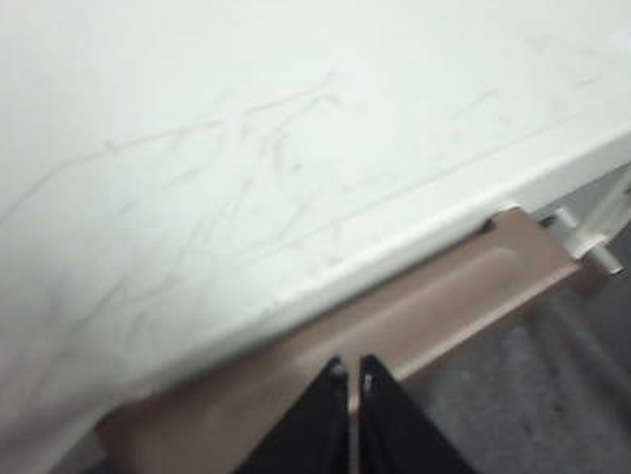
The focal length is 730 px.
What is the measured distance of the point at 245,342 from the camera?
0.175 meters

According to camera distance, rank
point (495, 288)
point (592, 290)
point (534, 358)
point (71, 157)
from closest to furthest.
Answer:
point (71, 157) < point (495, 288) < point (592, 290) < point (534, 358)

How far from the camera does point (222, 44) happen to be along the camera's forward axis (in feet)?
0.701

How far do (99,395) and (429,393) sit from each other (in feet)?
0.883

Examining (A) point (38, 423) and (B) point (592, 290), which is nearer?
(A) point (38, 423)

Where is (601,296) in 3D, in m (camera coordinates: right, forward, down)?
(0.182, 0.462, 0.038)

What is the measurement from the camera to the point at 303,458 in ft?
0.285

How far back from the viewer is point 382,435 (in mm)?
91

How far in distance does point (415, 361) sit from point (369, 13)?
0.116m

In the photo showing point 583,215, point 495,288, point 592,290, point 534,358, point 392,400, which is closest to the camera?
point 392,400

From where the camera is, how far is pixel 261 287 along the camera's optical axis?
0.173 metres

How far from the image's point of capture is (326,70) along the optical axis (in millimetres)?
217

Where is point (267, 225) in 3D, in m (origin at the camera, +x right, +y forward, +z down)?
(-0.012, 0.182, -0.003)

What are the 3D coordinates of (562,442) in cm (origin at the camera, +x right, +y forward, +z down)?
(13.3, 39.7, 11.1)

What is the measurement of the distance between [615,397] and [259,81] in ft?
1.032

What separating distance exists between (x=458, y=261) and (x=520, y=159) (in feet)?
0.123

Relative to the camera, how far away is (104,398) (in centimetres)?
15.6

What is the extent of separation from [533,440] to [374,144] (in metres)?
0.253

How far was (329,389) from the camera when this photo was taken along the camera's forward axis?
0.105m

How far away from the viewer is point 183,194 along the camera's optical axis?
0.595 ft

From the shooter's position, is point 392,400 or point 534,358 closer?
point 392,400

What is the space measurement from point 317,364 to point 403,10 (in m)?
0.126

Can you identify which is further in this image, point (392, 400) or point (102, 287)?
point (102, 287)
